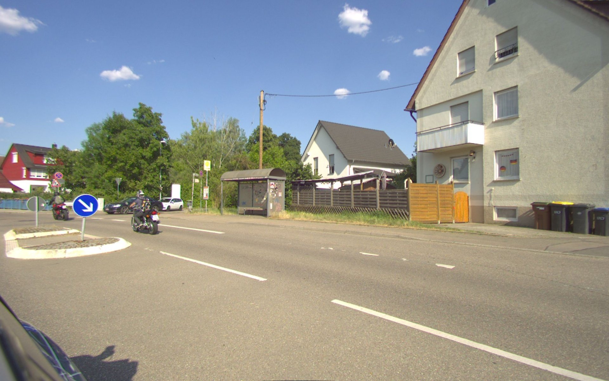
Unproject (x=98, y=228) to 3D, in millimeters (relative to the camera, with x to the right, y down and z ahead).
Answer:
(-9544, 1778, 14972)

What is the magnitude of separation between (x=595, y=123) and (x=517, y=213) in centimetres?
429

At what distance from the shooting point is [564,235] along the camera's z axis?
11099mm

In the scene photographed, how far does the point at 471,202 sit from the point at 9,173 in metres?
72.0

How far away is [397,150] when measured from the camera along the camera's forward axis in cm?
4050

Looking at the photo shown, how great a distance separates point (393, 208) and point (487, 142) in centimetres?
541

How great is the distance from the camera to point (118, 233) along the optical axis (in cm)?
1266

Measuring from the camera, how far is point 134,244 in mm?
9808

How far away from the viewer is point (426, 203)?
14.7 metres

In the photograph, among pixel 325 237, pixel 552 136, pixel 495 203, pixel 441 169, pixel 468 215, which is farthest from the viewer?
pixel 441 169

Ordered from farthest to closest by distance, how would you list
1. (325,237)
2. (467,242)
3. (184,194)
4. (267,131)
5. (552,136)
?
(267,131) → (184,194) → (552,136) → (325,237) → (467,242)

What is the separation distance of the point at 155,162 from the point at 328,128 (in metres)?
21.4

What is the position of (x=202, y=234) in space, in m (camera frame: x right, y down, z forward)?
(-3.71, 1.68, 12.05)

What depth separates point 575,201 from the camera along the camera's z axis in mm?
11911

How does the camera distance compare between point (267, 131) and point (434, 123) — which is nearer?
point (434, 123)

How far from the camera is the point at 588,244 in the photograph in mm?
8647

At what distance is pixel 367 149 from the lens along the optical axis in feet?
122

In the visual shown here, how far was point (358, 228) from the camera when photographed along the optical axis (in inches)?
516

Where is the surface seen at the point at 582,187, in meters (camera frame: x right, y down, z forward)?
(10.47, -0.09, 11.73)

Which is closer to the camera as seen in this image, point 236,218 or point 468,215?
point 468,215

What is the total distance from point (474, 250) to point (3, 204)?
44.1m

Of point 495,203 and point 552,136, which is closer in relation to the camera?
point 552,136

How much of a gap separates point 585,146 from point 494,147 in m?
3.35
